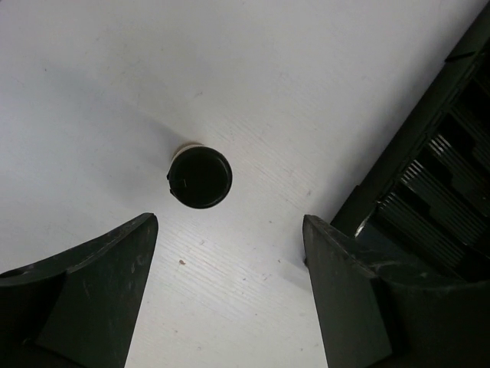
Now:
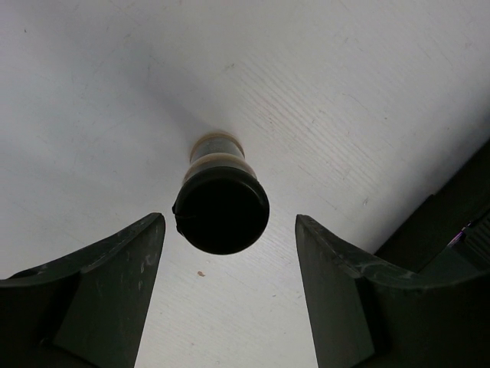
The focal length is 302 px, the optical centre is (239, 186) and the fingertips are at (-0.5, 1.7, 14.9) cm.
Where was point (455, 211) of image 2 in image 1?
[371, 193]
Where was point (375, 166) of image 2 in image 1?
[312, 165]
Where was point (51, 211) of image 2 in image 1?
[55, 212]
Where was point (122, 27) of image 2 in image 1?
[119, 66]
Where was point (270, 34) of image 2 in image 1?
[227, 70]
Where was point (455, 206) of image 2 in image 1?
[371, 190]
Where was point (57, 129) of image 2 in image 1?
[65, 143]
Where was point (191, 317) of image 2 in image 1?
[174, 304]
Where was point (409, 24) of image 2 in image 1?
[321, 64]
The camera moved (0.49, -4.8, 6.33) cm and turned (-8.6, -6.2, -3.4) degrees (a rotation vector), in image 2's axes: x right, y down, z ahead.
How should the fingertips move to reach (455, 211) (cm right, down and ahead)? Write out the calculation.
In image 1: (371, 193)
Lens distortion: small
Without the rotation = (371, 193) rotated by (8.6, 6.2, 3.4) degrees = (414, 156)
Parallax in y = 156 − 211 = -55 px
Pixels from centre = 156 − 186 = -30 px
Depth = (focal length × move down − pixels from centre × move ahead) / parallax = (302 × (-4.8) − (-30) × 6.33) / (-55) = (-1449.6 − (-189.9)) / (-55) = -1259.7 / (-55) = 22.9 cm
Right of the camera ≈ 16.7 cm
Down from the camera ≈ 1.9 cm
From the fingertips = (right, down, depth) − fingertips = (16.7, 1.9, 22.9) − (-0.5, 1.7, 14.9) = (17.2, 0.2, 8.0) cm
Between the fingers? no
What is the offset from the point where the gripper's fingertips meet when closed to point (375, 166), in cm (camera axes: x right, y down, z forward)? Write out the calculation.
In image 1: (312, 165)
Lens distortion: small
Without the rotation = (312, 165) rotated by (8.6, 6.2, 3.4) degrees = (352, 123)
Parallax in y = 123 − 166 = -43 px
Pixels from centre = 123 − 186 = -63 px
Depth = (focal length × move down − pixels from centre × move ahead) / parallax = (302 × (-4.8) − (-63) × 6.33) / (-43) = (-1449.6 − (-398.79)) / (-43) = -1050.81 / (-43) = 24.4 cm
Right of the camera = (x − centre x) × depth / focal length = (375 − 239) × 24.4 / 302 = 11.0 cm
Down from the camera = (y − centre y) × depth / focal length = (166 − 186) × 24.4 / 302 = -1.6 cm
From the fingertips = (right, down, depth) − fingertips = (11.0, -1.6, 24.4) − (-0.5, 1.7, 14.9) = (11.5, -3.3, 9.5) cm
Between the fingers? no
